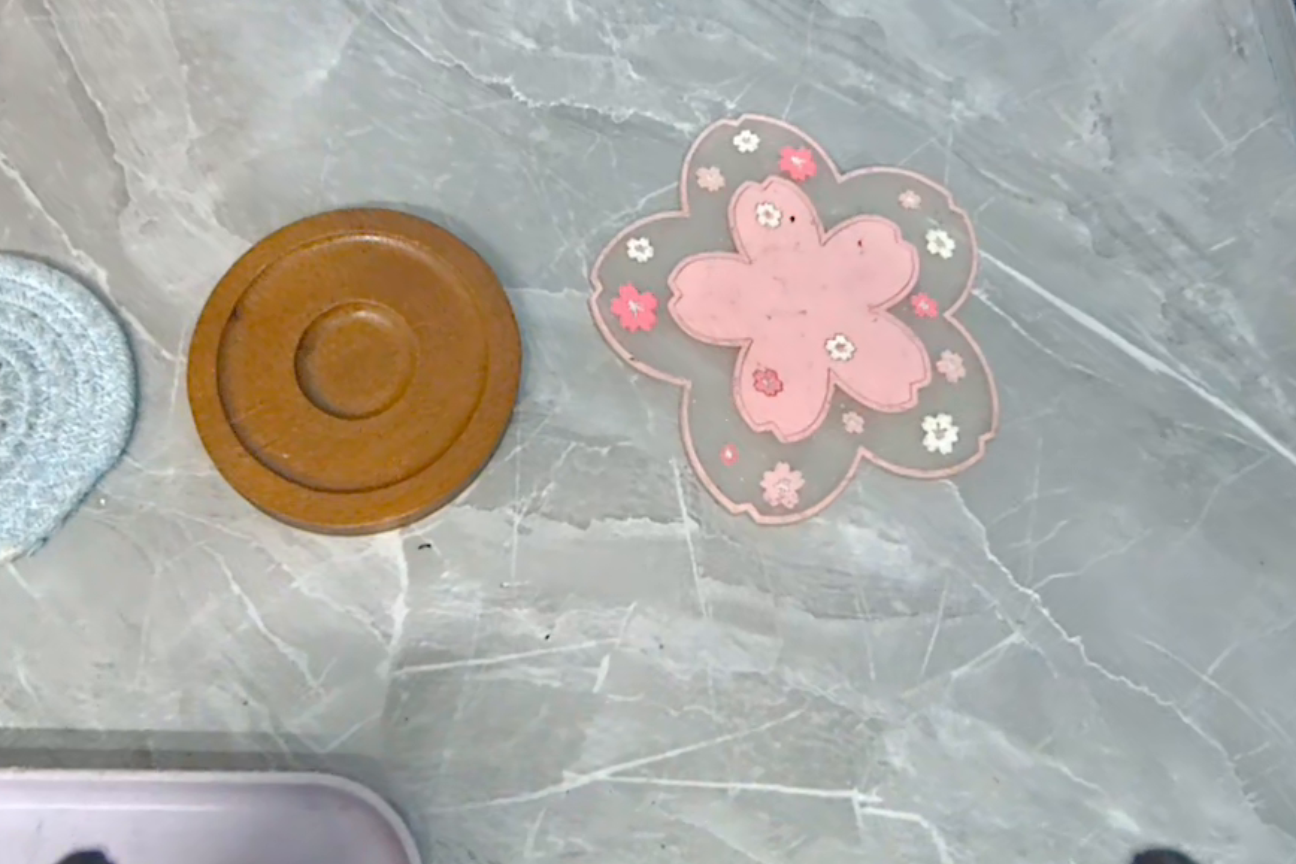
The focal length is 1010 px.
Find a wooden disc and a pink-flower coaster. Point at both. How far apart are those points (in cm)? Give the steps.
Wooden disc: pixel (359, 345), depth ~ 35.1 cm
Pink-flower coaster: pixel (787, 296), depth ~ 38.2 cm
Difference across the image ~ 15.5 cm
Depth difference = 38.2 - 35.1 = 3.1 cm
Total distance = sqrt(difference across the image**2 + depth difference**2) = sqrt(15.5**2 + 3.1**2) = 15.8 cm
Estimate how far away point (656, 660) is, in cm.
32.6
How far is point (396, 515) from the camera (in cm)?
32.3
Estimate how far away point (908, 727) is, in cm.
32.6
